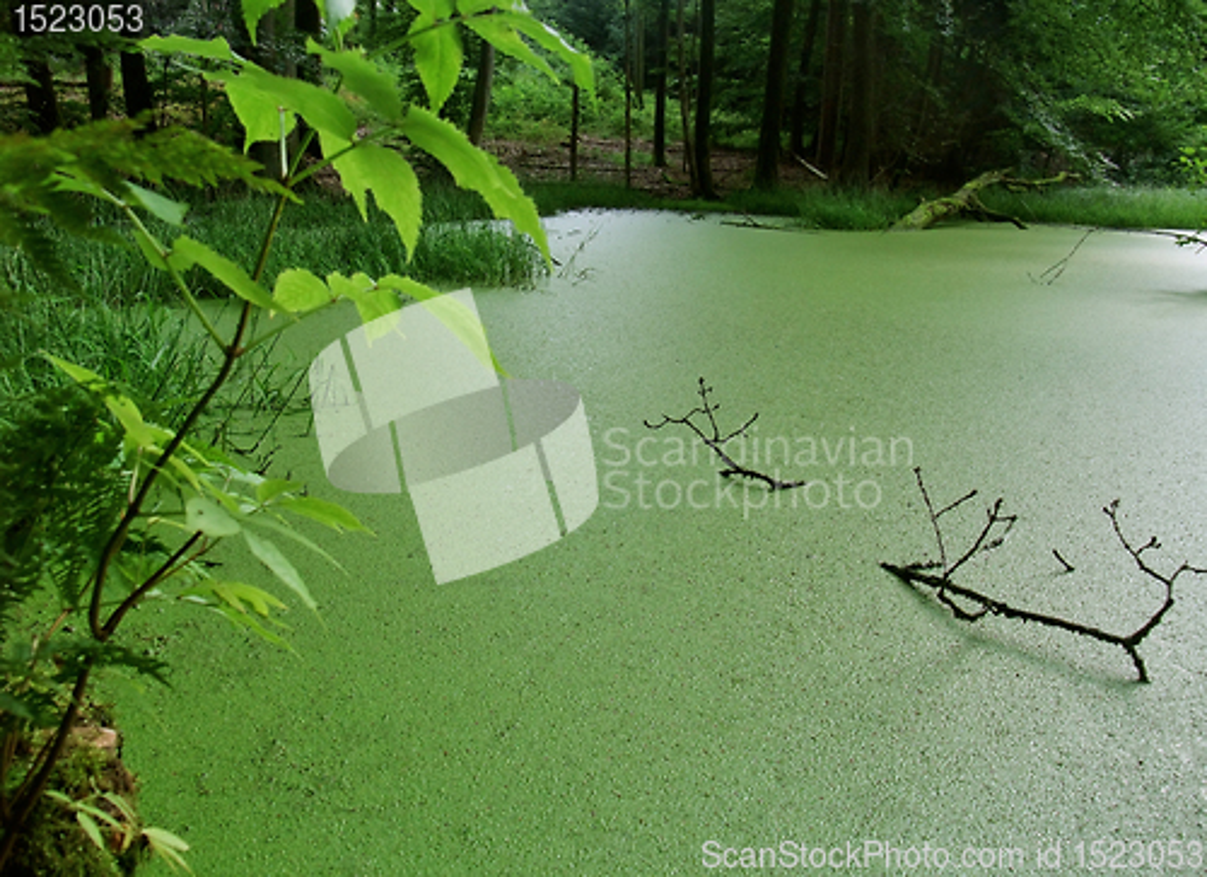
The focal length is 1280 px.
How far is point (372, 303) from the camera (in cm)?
270.2
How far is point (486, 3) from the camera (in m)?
2.535
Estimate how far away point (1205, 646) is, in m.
3.382
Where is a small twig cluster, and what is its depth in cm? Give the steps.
Location: (722, 440)
Opposite edges: (662, 416), (790, 489)
Size in the image = √((790 − 662)² + (489 − 416)²) = 147 px
Actual size ≈ 48.0 cm
Depth = focal length × actual size / size in the image = 1280 × 48.0 / 147 = 418.0 cm
